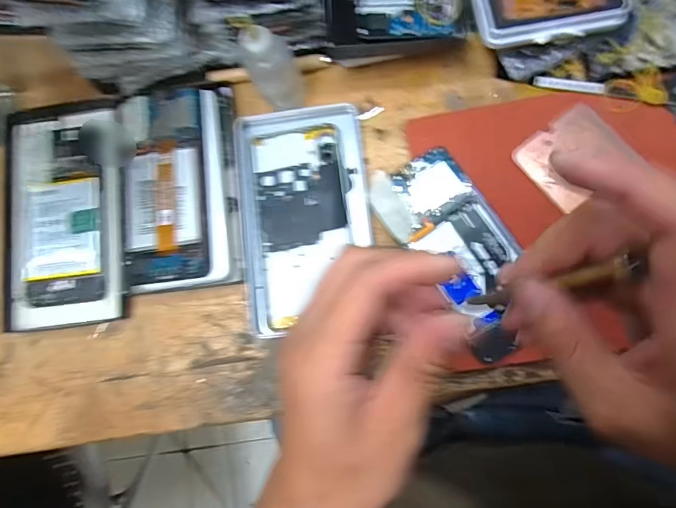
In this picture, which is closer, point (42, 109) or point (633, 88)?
point (633, 88)

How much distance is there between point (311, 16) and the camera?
0.32m

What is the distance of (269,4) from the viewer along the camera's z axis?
30.4 cm

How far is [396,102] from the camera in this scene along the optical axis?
358 mm

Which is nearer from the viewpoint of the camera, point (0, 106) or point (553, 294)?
point (553, 294)

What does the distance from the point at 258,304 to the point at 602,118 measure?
306mm

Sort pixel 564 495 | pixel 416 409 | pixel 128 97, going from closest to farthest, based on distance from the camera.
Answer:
pixel 416 409
pixel 564 495
pixel 128 97

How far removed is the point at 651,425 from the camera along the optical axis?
16.6 cm

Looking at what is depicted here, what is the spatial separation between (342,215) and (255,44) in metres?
0.13

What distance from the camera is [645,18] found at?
34.4 centimetres

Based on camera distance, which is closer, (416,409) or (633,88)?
(416,409)

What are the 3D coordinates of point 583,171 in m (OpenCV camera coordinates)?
(0.084, -0.028, 0.146)

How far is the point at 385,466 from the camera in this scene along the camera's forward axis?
0.18 metres

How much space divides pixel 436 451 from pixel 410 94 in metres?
0.34

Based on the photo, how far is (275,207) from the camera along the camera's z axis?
1.144 ft

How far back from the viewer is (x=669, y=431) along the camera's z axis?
16.3 centimetres

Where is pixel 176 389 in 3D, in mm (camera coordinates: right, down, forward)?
(-129, 108, 340)

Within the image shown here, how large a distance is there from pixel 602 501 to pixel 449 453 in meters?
0.13

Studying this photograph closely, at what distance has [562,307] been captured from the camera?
185mm

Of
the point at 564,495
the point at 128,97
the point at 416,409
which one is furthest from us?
the point at 128,97

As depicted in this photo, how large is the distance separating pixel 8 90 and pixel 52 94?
3.5cm

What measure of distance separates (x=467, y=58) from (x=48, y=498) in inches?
30.90

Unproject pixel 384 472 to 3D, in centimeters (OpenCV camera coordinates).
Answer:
(2.0, 9.2, 18.0)
